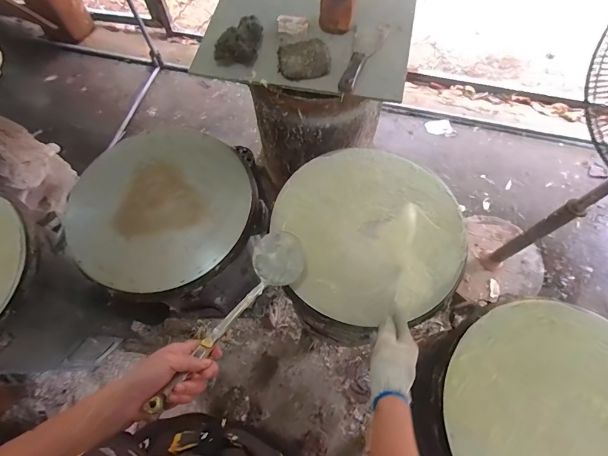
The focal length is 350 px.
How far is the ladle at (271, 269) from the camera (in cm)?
53.6
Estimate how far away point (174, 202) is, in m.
0.736
